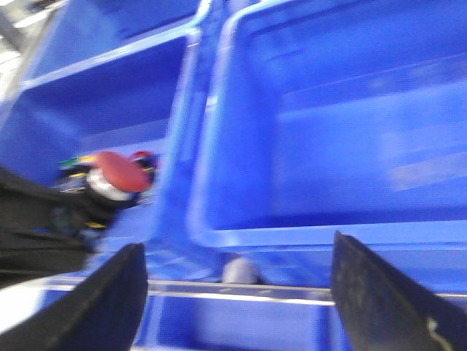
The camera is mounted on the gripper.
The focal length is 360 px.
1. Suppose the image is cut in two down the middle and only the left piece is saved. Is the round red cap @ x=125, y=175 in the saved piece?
yes
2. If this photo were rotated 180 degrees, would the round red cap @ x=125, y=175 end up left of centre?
no
